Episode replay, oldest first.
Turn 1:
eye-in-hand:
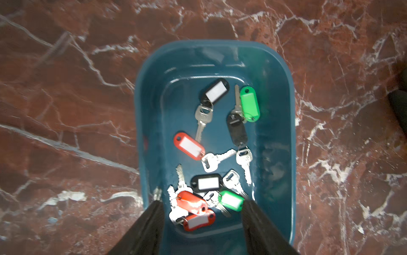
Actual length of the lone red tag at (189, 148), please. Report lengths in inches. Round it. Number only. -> 2
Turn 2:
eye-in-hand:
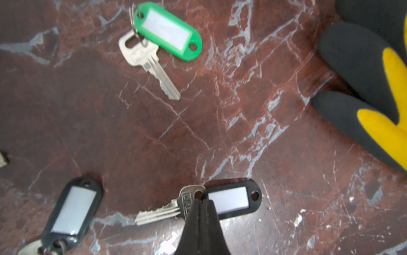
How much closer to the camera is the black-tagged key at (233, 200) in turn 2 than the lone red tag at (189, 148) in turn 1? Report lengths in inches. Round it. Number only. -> 4
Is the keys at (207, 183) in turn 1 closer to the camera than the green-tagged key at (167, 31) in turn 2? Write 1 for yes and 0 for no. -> 0
